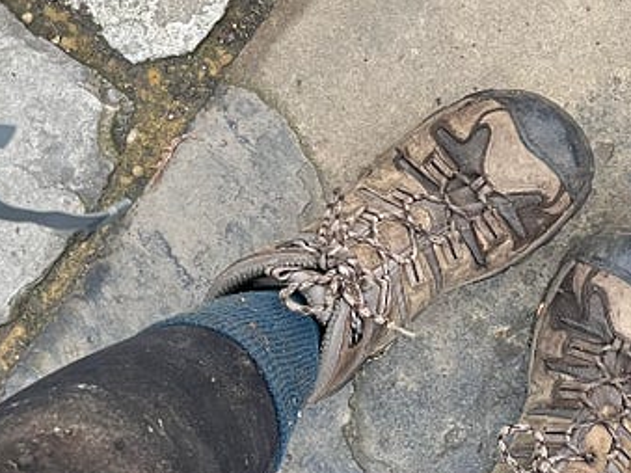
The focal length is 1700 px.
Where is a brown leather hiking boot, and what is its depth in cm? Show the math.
Position in the image: (427, 222)
Edge pixels: (211, 293), (576, 125)
Size in the image = √((576 - 211)² + (293 - 125)²) = 402 px
Actual size ≈ 25.3 cm
Depth = focal length × actual size / size in the image = 1700 × 25.3 / 402 = 107.0 cm
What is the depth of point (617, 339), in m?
1.06
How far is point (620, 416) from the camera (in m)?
1.06
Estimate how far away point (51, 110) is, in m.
1.11
